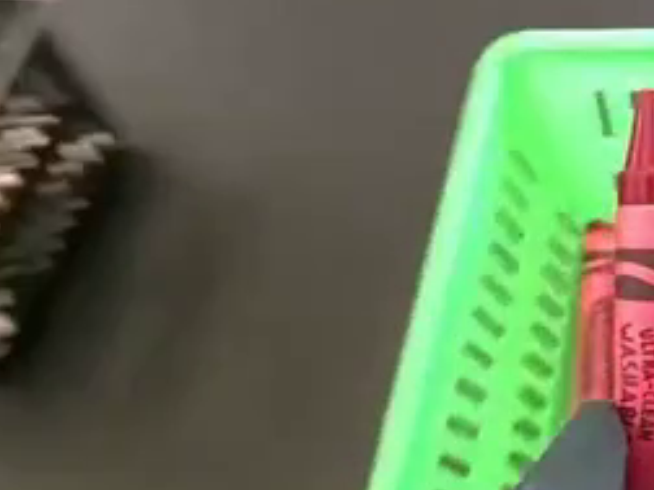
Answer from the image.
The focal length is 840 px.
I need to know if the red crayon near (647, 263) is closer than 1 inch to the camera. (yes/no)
no

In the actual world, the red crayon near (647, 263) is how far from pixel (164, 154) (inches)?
8.5 inches

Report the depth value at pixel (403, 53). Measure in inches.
10.3 inches

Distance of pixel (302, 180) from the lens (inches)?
10.1 inches

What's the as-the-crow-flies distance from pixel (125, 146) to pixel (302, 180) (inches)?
2.8 inches

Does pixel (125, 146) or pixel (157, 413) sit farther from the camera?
pixel (125, 146)

